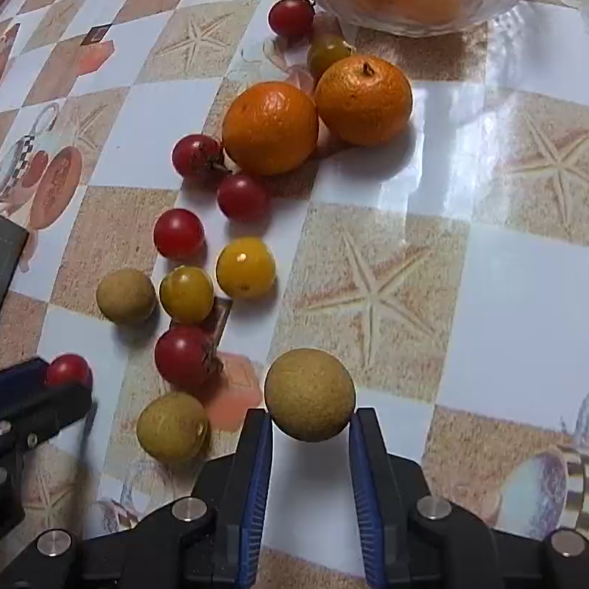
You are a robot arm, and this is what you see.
Which object would measure longer with a ruler, the small orange at <272, 121> or the small yellow tomato at <244, 269>?
a) the small yellow tomato
b) the small orange
b)
To be placed on the small yellow tomato at <244, 269>, does the tan fruit at <309, 391> have to go down or up in the frame?
a) up
b) down
a)
The tan fruit at <309, 391> narrower than 0.047 meters?
a) Yes
b) No
a)
The small yellow tomato at <244, 269> won't move. To reach it, does the small orange at <272, 121> go up or down in the image?
a) up
b) down
b)
